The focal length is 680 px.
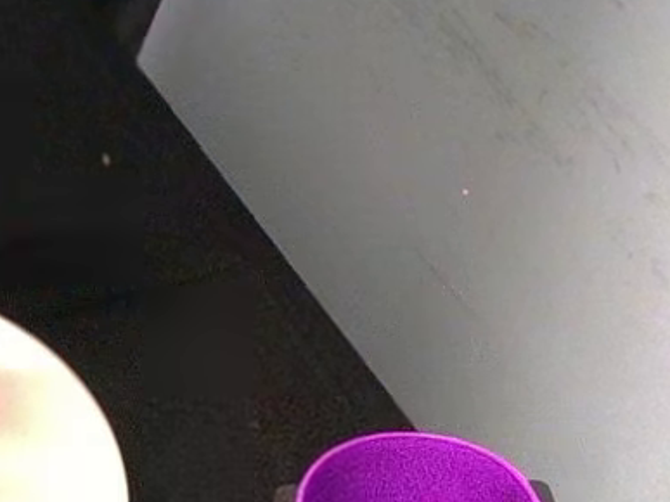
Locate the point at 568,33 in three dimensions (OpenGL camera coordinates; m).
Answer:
(0.226, 0.210, -0.651)

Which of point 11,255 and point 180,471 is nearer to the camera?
point 180,471

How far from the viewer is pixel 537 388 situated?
71.8 centimetres

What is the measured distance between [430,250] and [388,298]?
81 mm

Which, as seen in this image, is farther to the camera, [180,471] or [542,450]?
[542,450]

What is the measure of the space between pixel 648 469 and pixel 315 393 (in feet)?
1.399

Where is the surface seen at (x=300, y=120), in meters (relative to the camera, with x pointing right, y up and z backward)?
(-0.041, 0.158, -0.828)

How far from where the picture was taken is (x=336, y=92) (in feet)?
2.612

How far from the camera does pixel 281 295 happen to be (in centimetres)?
46.7

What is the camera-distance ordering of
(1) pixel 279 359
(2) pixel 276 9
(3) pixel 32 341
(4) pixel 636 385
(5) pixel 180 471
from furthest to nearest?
(2) pixel 276 9 → (4) pixel 636 385 → (1) pixel 279 359 → (5) pixel 180 471 → (3) pixel 32 341

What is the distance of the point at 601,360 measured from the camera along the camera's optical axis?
0.678m

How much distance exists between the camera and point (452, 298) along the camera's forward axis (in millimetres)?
755

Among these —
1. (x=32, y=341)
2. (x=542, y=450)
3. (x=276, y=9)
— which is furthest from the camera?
(x=276, y=9)

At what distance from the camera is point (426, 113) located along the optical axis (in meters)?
0.739

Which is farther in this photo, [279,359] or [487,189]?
[487,189]

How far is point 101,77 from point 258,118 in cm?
36.3

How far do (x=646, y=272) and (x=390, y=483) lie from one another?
1.852 feet

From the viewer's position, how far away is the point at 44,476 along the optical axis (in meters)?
0.233

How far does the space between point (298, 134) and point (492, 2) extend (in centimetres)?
27.4

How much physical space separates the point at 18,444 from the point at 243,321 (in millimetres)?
200

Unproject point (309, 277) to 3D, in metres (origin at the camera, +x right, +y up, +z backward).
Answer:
(-0.032, -0.034, -0.858)

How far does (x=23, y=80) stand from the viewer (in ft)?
1.495

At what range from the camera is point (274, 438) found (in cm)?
38.7
